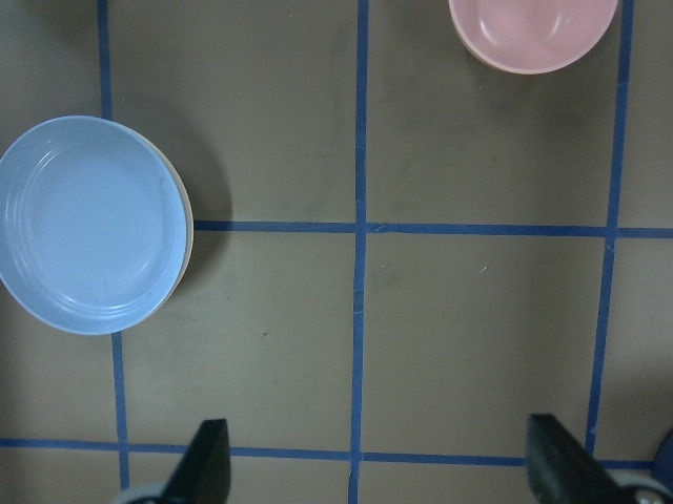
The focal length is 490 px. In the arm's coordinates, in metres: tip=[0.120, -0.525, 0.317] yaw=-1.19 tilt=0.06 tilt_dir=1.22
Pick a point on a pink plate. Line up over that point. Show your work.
Pink plate: pixel (515, 36)
Where the gripper would land: (365, 286)
Offset right in the picture ~ 0.137 m
Offset up in the picture ~ 0.226 m
Picture right, in the arm's axes = (cos(yaw), sin(yaw)) = (cos(-1.19), sin(-1.19)) = (0.372, -0.928)
Picture up, in the arm's axes = (-sin(yaw), cos(yaw)) = (0.928, 0.372)
Move = offset right * picture right + offset up * picture up = 0.137 * (0.372, -0.928) + 0.226 * (0.928, 0.372) = (0.261, -0.043) m
Target = tip + move = (0.120, -0.525) + (0.261, -0.043) = (0.381, -0.568) m
Distance to move = sqrt(0.261**2 + (-0.043)**2) = 0.265 m
Lined up already (within 0.02 m)? 0.265 >= 0.02, so no
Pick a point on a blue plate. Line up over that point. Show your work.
Blue plate: pixel (97, 225)
Where the gripper would land: (365, 286)
Offset right in the picture ~ -0.263 m
Offset up in the picture ~ 0.067 m
Picture right, in the arm's axes = (cos(yaw), sin(yaw)) = (cos(-1.19), sin(-1.19)) = (0.372, -0.928)
Picture up, in the arm's axes = (-sin(yaw), cos(yaw)) = (0.928, 0.372)
Move = offset right * picture right + offset up * picture up = -0.263 * (0.372, -0.928) + 0.067 * (0.928, 0.372) = (-0.036, 0.269) m
Target = tip + move = (0.120, -0.525) + (-0.036, 0.269) = (0.084, -0.256) m
Distance to move = sqrt((-0.036)**2 + 0.269**2) = 0.271 m
Lined up already (within 0.02 m)? 0.271 >= 0.02, so no
